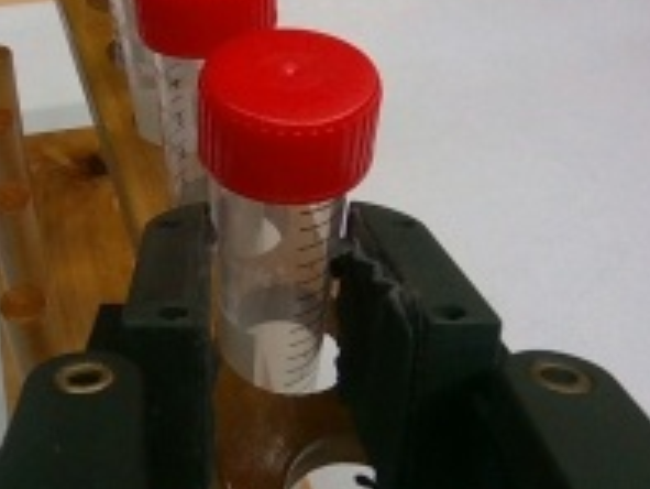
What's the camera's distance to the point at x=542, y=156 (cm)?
I'd say 31.1 cm.

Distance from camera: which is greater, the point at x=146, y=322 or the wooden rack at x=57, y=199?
The wooden rack at x=57, y=199 is further.

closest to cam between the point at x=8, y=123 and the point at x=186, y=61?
The point at x=186, y=61 is closer to the camera.

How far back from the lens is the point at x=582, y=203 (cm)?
Maybe 29.2 cm.

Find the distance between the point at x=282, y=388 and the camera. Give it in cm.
9.8 cm or so.

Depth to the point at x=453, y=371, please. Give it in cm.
Roughly 7.7 cm from the viewpoint.

